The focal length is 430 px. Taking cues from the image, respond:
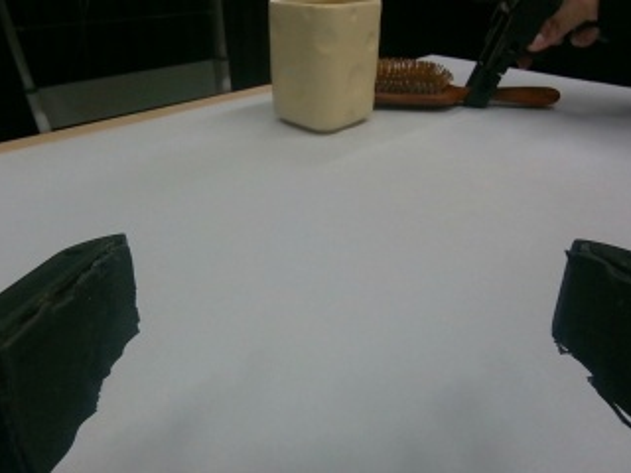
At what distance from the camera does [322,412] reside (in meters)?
0.163

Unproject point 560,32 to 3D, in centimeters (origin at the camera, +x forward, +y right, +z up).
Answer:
(44.0, 25.0, 20.8)

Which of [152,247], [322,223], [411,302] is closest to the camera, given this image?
[411,302]

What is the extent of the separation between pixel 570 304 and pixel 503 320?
0.415 feet

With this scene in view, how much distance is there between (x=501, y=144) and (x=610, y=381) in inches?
13.78

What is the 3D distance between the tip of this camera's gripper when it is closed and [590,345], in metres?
0.057

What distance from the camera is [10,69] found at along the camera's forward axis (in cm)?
137.9

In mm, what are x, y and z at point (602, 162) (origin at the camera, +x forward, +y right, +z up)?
(361, 239, 62)

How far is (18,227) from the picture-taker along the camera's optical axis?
271 mm

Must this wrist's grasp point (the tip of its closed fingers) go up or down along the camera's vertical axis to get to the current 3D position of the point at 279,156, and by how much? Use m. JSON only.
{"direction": "up", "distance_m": 0.076}

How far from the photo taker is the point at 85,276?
74 millimetres

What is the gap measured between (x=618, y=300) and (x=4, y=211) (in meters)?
0.341

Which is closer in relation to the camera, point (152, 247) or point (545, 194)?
point (152, 247)

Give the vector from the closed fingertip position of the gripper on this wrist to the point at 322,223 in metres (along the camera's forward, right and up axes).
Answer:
(0.163, -0.002, 0.016)

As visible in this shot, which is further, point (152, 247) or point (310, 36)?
point (310, 36)

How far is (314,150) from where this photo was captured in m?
0.380

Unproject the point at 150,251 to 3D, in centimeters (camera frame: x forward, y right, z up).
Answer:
(25.0, -9.7, -0.9)

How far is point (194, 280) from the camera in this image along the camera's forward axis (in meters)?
0.227

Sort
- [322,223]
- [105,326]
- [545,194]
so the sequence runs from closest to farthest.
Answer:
[105,326], [322,223], [545,194]

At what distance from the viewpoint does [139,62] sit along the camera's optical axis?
165.0cm

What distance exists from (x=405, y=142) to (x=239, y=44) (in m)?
1.670

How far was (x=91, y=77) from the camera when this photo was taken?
1.562 metres

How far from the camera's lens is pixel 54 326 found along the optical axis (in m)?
0.065

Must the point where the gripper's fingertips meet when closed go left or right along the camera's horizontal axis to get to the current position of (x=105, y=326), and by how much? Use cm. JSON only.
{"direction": "left", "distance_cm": 4.6}

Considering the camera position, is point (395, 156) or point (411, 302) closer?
point (411, 302)

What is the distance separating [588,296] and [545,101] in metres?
0.474

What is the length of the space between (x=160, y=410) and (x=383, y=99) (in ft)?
1.307
